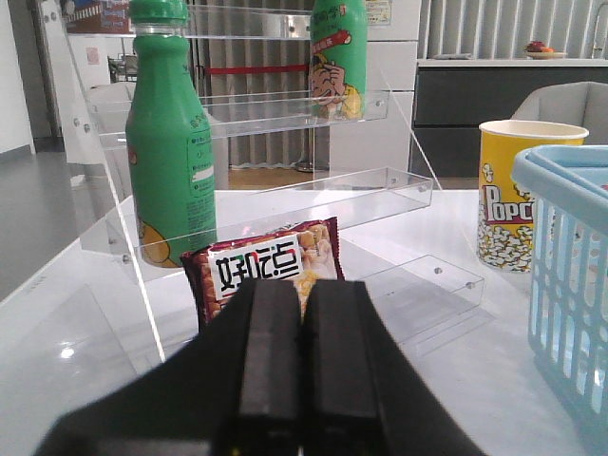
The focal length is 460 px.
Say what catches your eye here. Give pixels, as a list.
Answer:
- clear acrylic rack [285,204]

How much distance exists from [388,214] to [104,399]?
457 millimetres

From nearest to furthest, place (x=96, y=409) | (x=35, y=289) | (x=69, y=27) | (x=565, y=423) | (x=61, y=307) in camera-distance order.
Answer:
1. (x=96, y=409)
2. (x=565, y=423)
3. (x=69, y=27)
4. (x=61, y=307)
5. (x=35, y=289)

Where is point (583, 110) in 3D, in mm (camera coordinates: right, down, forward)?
(1293, -446, 2178)

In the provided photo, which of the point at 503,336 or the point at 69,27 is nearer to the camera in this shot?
the point at 69,27

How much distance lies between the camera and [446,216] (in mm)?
794

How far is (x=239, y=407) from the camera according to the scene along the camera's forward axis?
7.2 centimetres

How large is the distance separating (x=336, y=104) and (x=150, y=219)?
0.857 ft

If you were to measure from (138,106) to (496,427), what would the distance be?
1.184 ft

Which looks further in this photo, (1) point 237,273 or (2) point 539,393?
(2) point 539,393

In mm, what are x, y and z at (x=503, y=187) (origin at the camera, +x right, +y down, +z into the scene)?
(239, -23, 562)

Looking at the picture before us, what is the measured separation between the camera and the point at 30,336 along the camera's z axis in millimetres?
463

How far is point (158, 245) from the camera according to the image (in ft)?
1.213

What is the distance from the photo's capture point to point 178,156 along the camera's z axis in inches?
13.99

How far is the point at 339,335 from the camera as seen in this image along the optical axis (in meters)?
0.090

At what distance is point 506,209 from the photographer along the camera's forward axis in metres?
0.567

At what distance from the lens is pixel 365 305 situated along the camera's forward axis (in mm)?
104

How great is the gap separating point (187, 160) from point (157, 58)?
7.6cm
